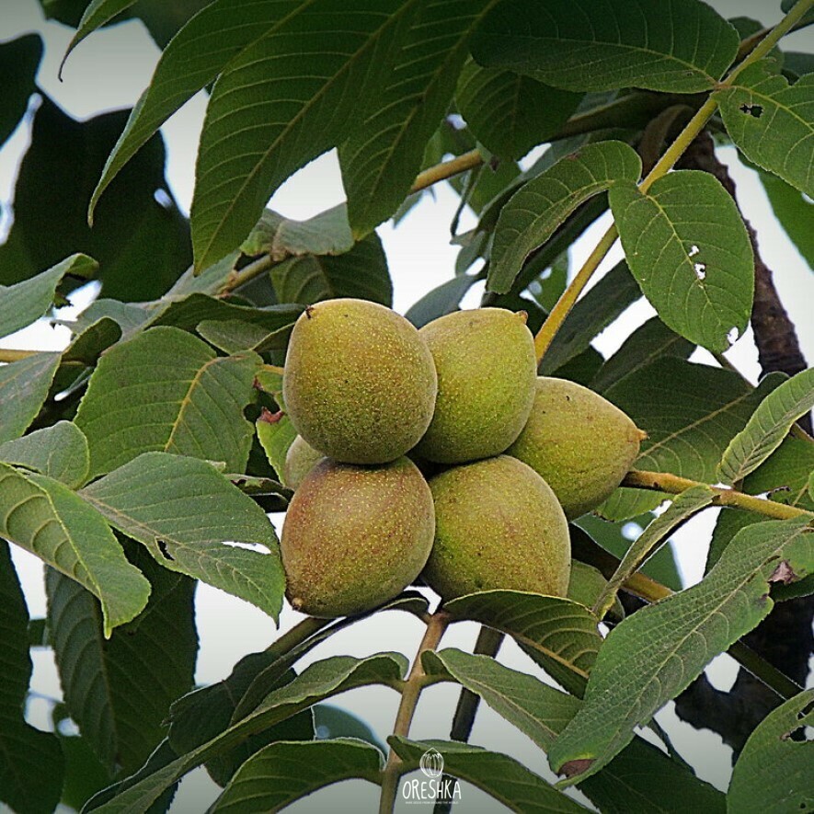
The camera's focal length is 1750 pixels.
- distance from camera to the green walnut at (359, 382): 0.522 m
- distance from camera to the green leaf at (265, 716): 0.483 m
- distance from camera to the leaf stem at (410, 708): 0.500 m
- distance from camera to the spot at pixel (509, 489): 0.542 m
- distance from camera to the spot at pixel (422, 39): 0.662 m
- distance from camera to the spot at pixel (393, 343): 0.528 m
